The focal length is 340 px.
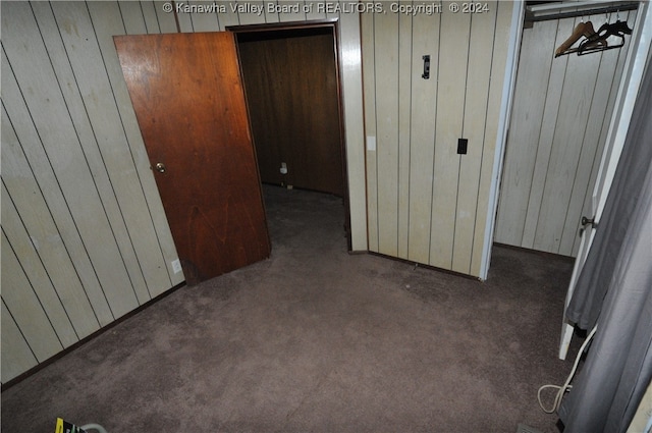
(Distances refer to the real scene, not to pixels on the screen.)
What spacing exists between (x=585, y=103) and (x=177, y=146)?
290 cm

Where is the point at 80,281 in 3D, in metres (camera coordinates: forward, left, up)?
(2.19, 1.59, -0.42)

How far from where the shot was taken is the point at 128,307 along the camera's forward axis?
97.8 inches

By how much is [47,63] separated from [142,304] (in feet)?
5.48

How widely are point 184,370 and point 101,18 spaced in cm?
218

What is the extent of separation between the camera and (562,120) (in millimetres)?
2465

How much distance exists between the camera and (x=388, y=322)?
2266 millimetres

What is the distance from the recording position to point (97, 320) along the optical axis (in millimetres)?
2324

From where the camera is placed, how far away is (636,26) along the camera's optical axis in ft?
4.59

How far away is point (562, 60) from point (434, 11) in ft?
3.30

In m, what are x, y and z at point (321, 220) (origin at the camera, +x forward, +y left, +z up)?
(3.92, 0.05, -0.05)

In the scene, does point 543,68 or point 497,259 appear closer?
point 543,68

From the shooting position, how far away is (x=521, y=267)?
9.05 ft

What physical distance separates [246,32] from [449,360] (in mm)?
2627

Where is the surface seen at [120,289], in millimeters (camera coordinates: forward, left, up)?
(2416, 1470, -525)

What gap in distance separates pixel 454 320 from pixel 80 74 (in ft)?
9.21

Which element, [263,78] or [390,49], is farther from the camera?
[263,78]

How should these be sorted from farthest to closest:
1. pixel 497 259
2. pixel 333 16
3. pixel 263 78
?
pixel 263 78 → pixel 497 259 → pixel 333 16

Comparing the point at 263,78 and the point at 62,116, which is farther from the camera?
the point at 263,78

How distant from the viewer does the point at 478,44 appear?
206cm

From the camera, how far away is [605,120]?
2322mm

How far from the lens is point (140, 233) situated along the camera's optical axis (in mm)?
2459

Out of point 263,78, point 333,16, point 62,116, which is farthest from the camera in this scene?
point 263,78
